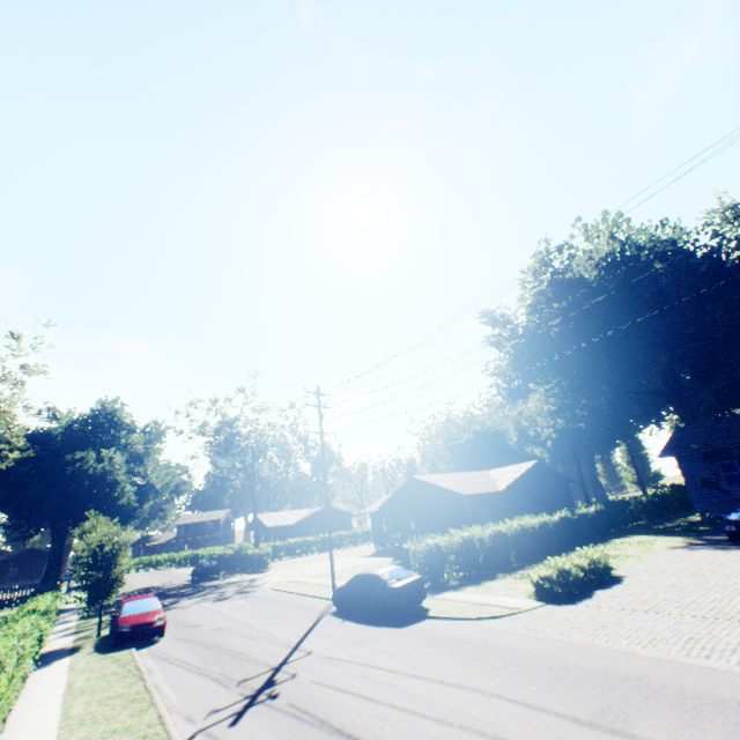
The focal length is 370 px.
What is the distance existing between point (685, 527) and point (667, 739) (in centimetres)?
3039

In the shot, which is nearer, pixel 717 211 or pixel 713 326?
pixel 713 326

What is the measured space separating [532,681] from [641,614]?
5.65 metres

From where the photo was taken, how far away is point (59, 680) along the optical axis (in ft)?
40.1

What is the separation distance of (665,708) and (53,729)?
43.0ft

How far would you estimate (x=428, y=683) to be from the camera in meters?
8.62

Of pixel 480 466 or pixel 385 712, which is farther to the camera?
pixel 480 466

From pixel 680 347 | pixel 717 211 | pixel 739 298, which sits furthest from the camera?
pixel 717 211

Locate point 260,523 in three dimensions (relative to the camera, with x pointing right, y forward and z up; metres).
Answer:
(-18.35, 62.12, -25.72)

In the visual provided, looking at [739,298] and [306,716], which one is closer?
[306,716]

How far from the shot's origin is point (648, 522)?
35406 mm

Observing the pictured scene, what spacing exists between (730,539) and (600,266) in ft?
102

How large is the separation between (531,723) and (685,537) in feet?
82.7

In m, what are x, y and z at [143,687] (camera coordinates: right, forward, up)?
(-6.46, 10.58, -9.07)

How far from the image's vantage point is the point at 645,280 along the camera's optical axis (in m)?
42.8

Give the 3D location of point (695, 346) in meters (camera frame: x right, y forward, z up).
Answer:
(34.56, 39.28, 2.52)

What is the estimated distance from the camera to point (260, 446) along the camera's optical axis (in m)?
50.2

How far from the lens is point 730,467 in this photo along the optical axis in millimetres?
24312

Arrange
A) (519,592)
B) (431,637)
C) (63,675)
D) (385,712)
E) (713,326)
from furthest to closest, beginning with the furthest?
1. (713,326)
2. (519,592)
3. (63,675)
4. (431,637)
5. (385,712)

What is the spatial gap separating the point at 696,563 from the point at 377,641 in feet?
49.6

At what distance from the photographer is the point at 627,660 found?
27.6 ft

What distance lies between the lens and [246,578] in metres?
33.4

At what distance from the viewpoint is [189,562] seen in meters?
63.5
